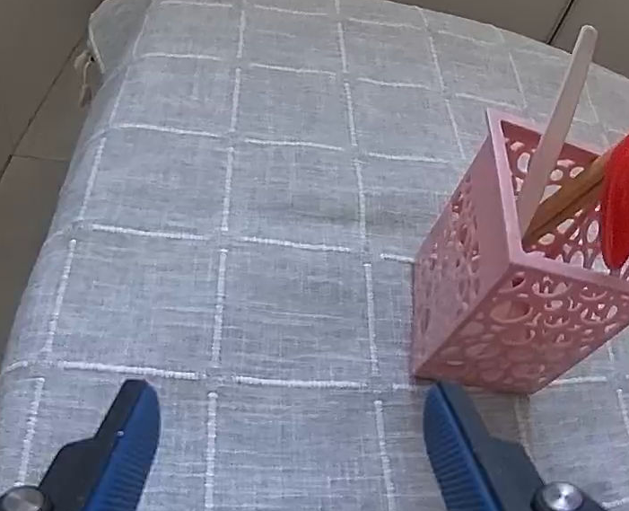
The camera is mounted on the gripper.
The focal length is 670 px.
Compared with the pink cut-out holder at 522,308, is the grey checked cloth at 280,245 closer to the camera? Reply YES or NO. NO
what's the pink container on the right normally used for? It's normally used to keep upright items like pens or utensils together.
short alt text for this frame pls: Open gripper over grey checked cloth beside pink holder
Looking at this photo, what's the depth of pixel 31,166? [millimeters] 655
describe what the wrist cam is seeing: A surface draped in a grey cloth with a white grid pattern fills most of the view. On the right stands a pink holder with cut-out sides, containing a pale stick, a brown wooden-looking stick and something red. Two blue and black gripper fingers show at the bottom, open with nothing between them.
